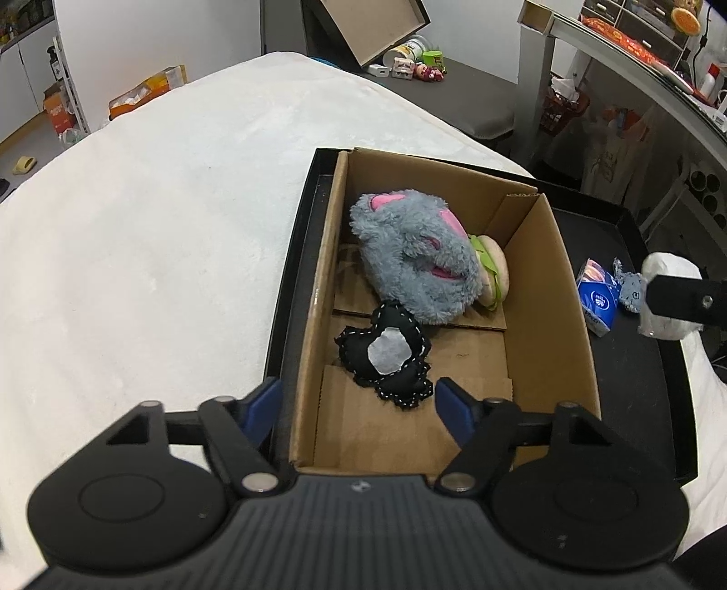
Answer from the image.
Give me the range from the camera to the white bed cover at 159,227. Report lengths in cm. 29.3 cm
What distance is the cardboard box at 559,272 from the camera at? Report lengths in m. 0.190 m
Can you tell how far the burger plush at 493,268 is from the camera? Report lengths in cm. 22.7 cm
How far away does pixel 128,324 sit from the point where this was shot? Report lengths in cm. 23.7 cm
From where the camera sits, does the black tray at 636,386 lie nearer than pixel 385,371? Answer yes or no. no
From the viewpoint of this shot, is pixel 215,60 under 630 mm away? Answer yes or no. no
